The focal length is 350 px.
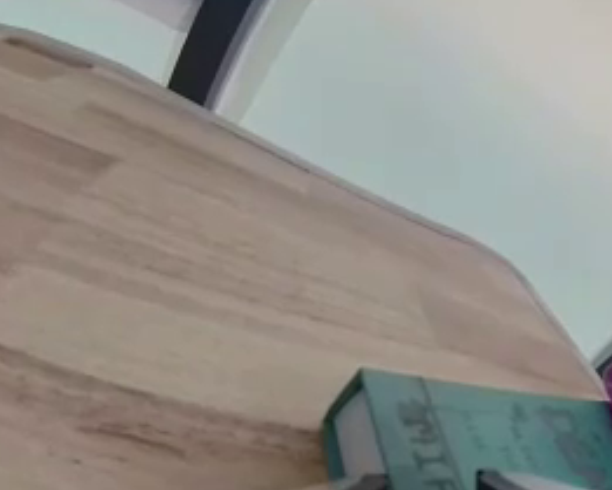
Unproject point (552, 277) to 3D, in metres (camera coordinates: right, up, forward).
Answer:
(0.710, -0.078, 0.860)

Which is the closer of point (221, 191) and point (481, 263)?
point (221, 191)

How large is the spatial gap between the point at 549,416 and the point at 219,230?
21.6cm

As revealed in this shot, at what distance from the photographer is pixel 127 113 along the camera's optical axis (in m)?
0.30

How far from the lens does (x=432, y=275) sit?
0.31m

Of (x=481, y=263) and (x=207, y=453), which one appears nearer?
(x=207, y=453)

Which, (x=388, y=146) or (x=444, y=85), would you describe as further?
(x=388, y=146)

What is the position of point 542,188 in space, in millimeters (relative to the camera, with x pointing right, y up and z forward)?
(569, 162, 745)

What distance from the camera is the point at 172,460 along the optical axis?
0.10m

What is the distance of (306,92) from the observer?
0.73 m

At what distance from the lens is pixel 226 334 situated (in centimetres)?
15.6

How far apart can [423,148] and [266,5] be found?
0.43 m

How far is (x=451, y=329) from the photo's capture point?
24.4 centimetres

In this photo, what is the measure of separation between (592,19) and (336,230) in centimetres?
78.4

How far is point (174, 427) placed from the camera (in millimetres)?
111

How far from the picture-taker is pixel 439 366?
0.20 m

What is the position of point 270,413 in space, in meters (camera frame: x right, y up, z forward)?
(-0.016, -0.064, 0.130)

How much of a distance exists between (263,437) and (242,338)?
48 millimetres

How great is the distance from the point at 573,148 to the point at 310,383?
0.87 m

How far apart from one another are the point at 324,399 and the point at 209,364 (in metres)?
0.05

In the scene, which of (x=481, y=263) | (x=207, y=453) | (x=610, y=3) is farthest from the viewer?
(x=610, y=3)

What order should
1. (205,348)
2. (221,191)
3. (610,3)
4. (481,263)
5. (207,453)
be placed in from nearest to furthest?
(207,453) → (205,348) → (221,191) → (481,263) → (610,3)

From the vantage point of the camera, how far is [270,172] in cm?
32.6
